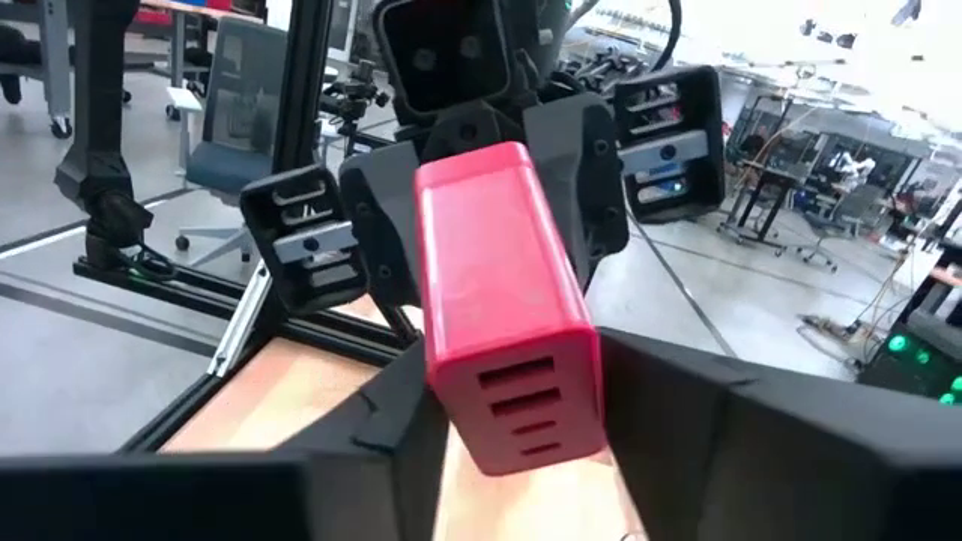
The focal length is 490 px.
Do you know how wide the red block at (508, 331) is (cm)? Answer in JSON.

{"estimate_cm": 2.6}

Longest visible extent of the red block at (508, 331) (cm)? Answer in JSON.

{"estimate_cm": 6.8}

